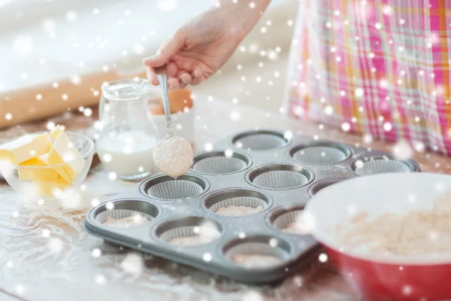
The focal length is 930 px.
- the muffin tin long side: 14.5 inches
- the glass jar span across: 2.8 inches
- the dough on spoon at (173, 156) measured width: 1.8 inches
